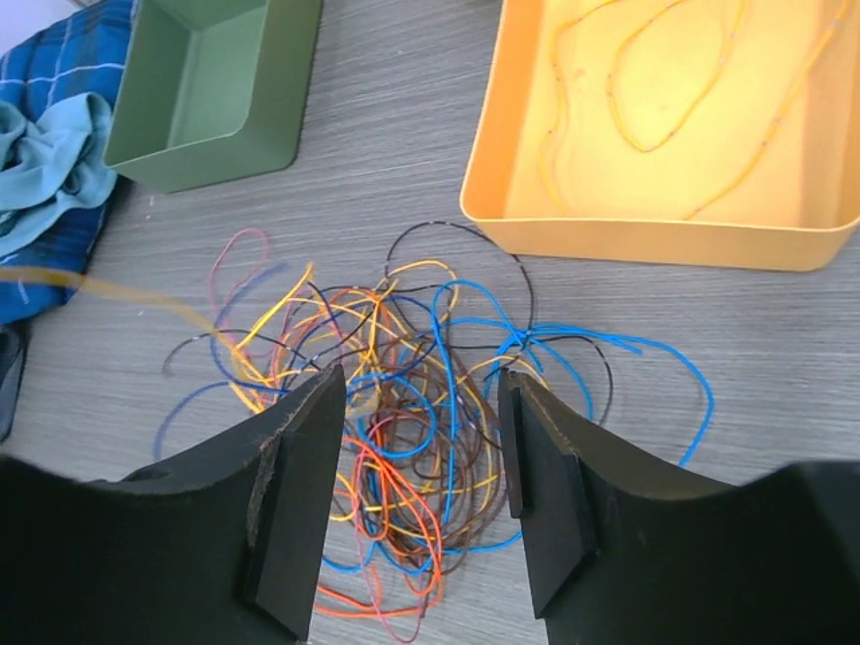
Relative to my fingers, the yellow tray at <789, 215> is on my right.
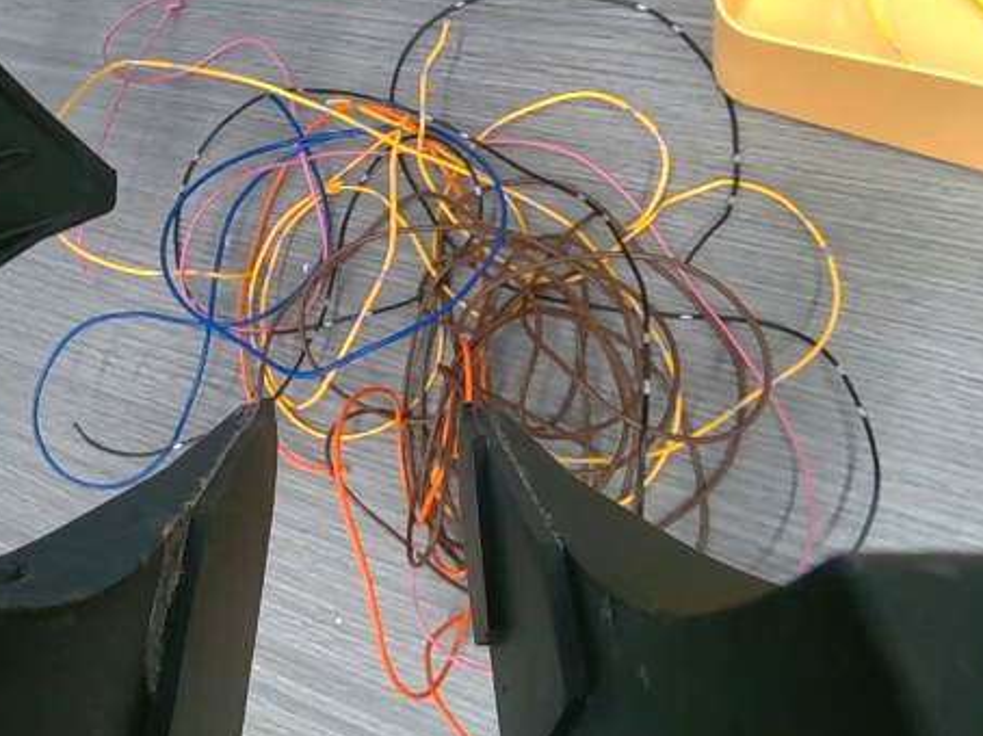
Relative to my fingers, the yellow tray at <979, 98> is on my right.
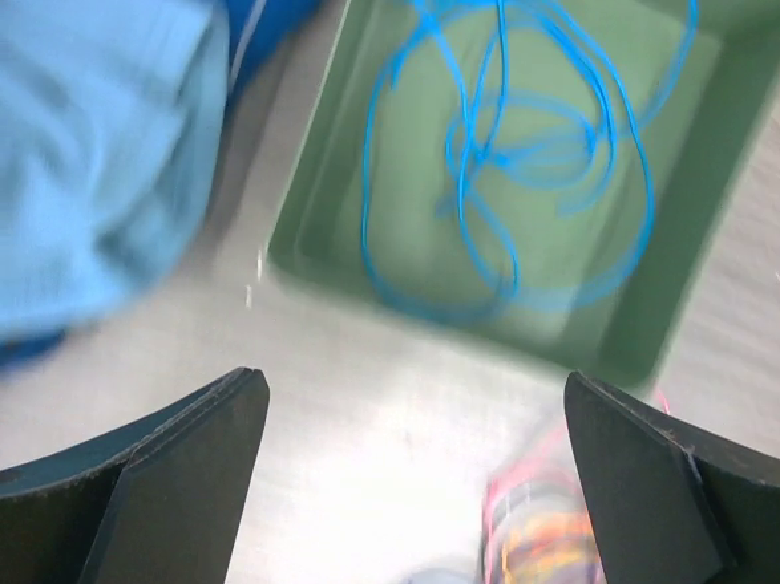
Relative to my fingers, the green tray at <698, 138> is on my right.
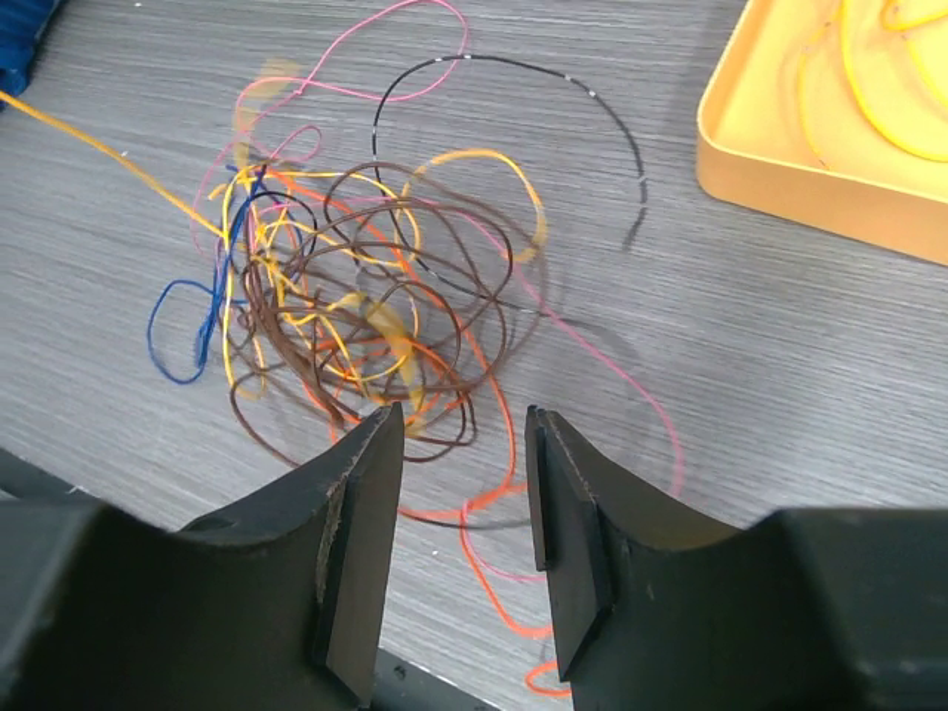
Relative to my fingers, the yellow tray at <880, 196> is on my right.
